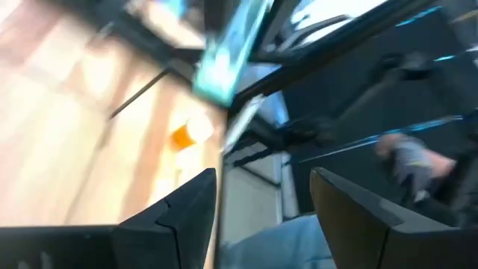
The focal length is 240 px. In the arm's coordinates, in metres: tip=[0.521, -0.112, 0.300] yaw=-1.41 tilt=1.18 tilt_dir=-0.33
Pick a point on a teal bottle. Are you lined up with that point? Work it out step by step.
Teal bottle: at (223, 60)
Spot straight below the gripper: (52, 252)
Gap right in the image ~ -0.030 m (measured in the arm's xy plane; from this camera angle, the point appears right of the landing spot)
Gap up in the image ~ 0.053 m
Image right, in the arm's axes = (cos(yaw), sin(yaw)) = (cos(-1.41), sin(-1.41)) = (0.160, -0.987)
Image up, in the arm's axes = (-sin(yaw), cos(yaw)) = (0.987, 0.160)
Move = gap right * image right + gap up * image up = -0.030 * (0.160, -0.987) + 0.053 * (0.987, 0.160) = (0.048, 0.038) m
Target = tip + move = (0.521, -0.112) + (0.048, 0.038) = (0.569, -0.074) m
Length of the move = sqrt(0.048**2 + 0.038**2) = 0.061 m
Lined up (within 0.02 m)? 0.061 >= 0.02, so no
